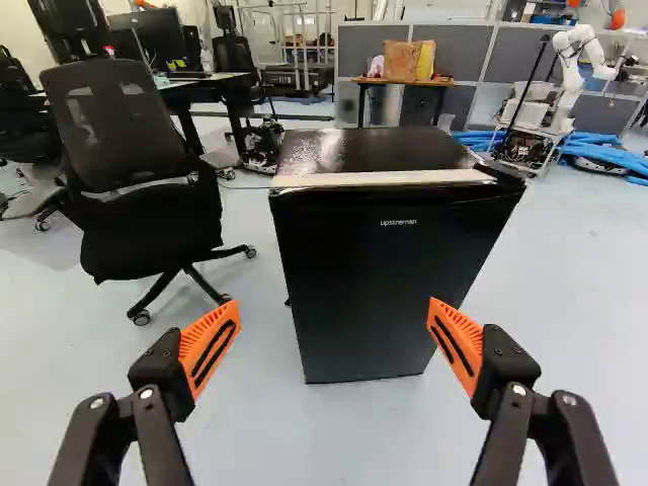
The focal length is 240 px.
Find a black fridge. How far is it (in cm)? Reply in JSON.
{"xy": [380, 274], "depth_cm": 54.1}
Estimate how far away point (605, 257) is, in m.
1.453
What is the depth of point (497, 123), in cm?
229.8
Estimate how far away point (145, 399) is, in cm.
9.9
